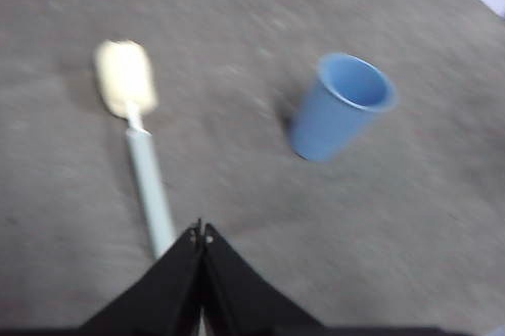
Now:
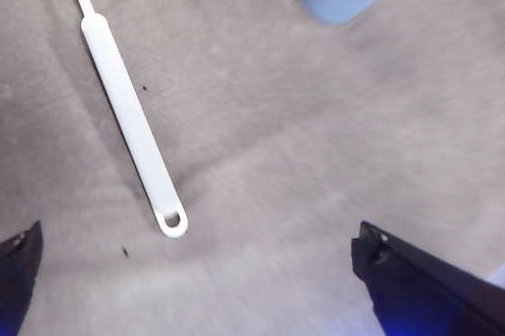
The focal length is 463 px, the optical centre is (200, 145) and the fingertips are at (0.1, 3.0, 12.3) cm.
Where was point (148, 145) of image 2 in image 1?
[163, 222]
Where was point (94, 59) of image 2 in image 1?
[134, 160]
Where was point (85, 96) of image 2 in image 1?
[121, 182]
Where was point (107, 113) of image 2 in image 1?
[135, 196]
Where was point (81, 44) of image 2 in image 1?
[126, 149]
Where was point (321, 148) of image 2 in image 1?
[295, 245]
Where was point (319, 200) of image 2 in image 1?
[289, 282]
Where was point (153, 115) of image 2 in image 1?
[171, 203]
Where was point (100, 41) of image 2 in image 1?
[142, 146]
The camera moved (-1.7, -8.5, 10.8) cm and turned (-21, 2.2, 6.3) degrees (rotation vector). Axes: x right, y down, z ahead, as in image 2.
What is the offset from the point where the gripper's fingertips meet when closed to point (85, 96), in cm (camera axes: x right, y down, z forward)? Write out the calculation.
Match in image 1: (121, 182)
Lens distortion: small
Corrected for the turn = (121, 182) rotated by (21, -2.2, -6.3) degrees = (94, 19)
Parallax in y = 19 - 96 = -77 px
Pixels from centre = 19 - 145 = -126 px
Depth = (focal length · move down - pixels from centre · move ahead) / parallax = (463 · (-8.5) - (-126) · 10.8) / (-77) = (-3935.5 - (-1360.8)) / (-77) = -2574.7 / (-77) = 33.4 cm
Right of the camera = (x - centre x) · depth / focal length = (85 - 200) · 33.4 / 463 = -8.3 cm
Down from the camera = (y - centre y) · depth / focal length = (96 - 145) · 33.4 / 463 = -3.5 cm
Offset = (right, down, depth) - fingertips = (-8.3, -3.5, 33.4) - (0.1, 3.0, 12.3) = (-8.4, -6.5, 21.1) cm
Between the fingers? no
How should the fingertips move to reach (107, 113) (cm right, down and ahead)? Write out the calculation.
Match in image 1: (135, 196)
Lens distortion: small
Corrected for the turn = (135, 196) rotated by (21, -2.2, -6.3) degrees = (111, 32)
Parallax in y = 32 - 113 = -81 px
Pixels from centre = 32 - 145 = -113 px
Depth = (focal length · move down - pixels from centre · move ahead) / parallax = (463 · (-8.5) - (-113) · 10.8) / (-81) = (-3935.5 - (-1220.4)) / (-81) = -2715.1 / (-81) = 33.5 cm
Right of the camera = (x - centre x) · depth / focal length = (107 - 200) · 33.5 / 463 = -6.7 cm
Down from the camera = (y - centre y) · depth / focal length = (113 - 145) · 33.5 / 463 = -2.3 cm
Offset = (right, down, depth) - fingertips = (-6.7, -2.3, 33.5) - (0.1, 3.0, 12.3) = (-6.8, -5.3, 21.2) cm
Between the fingers? no
